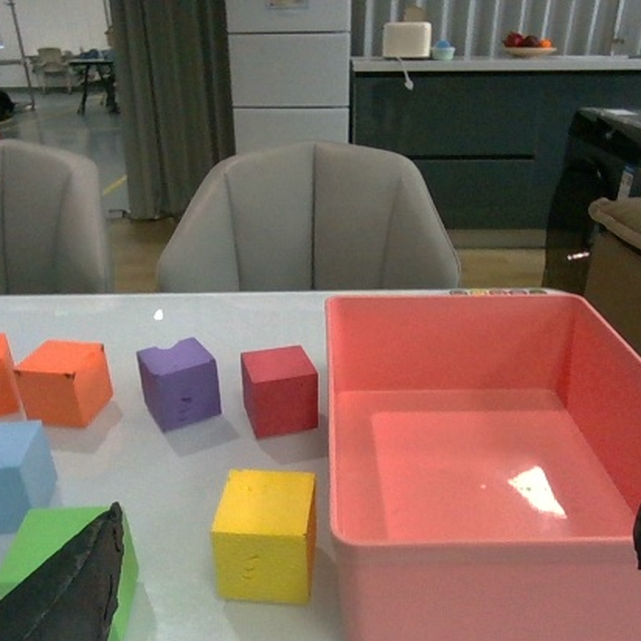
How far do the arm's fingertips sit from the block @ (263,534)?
Distance is 0.288 meters.

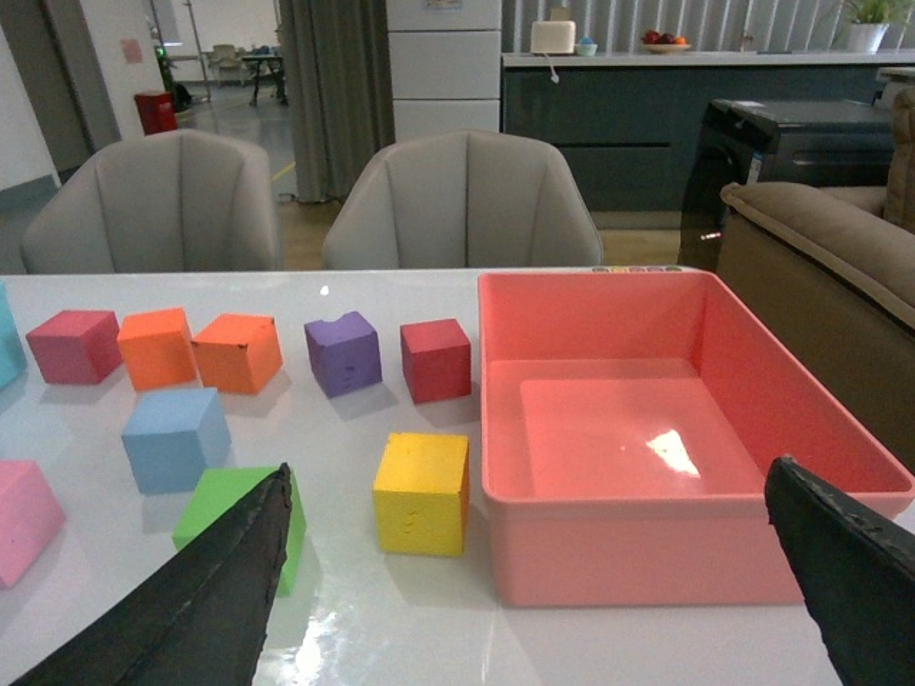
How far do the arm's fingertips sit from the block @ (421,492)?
Distance is 0.288 meters.

